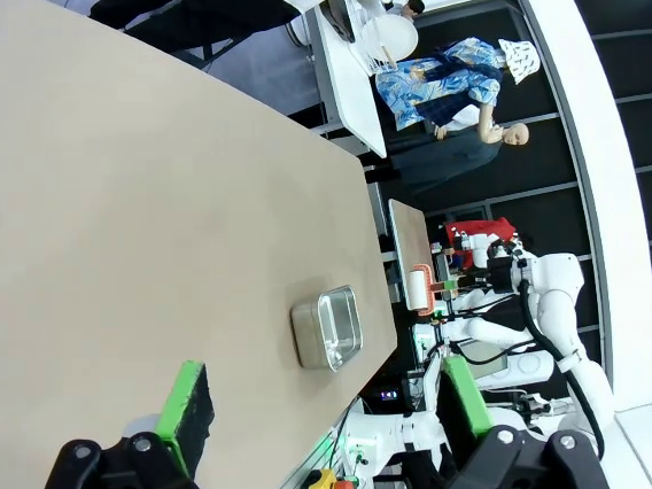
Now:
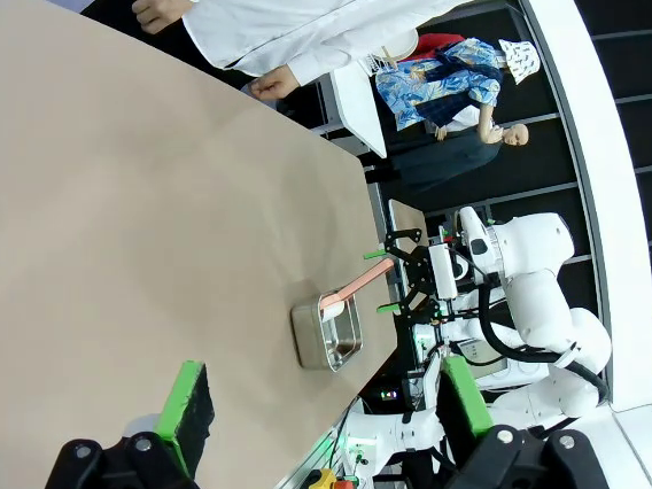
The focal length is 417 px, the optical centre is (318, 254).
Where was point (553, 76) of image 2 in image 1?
[553, 76]
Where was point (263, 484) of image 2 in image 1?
[263, 485]
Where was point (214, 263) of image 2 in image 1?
[213, 264]
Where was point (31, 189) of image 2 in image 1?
[31, 191]
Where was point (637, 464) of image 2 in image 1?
[637, 463]
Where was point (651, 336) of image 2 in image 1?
[651, 336]
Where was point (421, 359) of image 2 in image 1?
[421, 359]
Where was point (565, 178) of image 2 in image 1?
[564, 178]
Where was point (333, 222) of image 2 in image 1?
[333, 222]
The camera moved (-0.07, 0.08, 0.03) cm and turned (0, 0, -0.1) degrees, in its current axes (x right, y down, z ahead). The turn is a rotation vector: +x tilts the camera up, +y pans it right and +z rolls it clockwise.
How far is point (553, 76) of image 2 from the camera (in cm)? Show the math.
In image 1: (553, 76)
Lens distortion: too large to triangulate
Estimated depth ≈ 339.7 cm
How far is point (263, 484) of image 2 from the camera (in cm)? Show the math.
In image 1: (263, 485)
Lens distortion: too large to triangulate
Estimated depth ≈ 49.1 cm
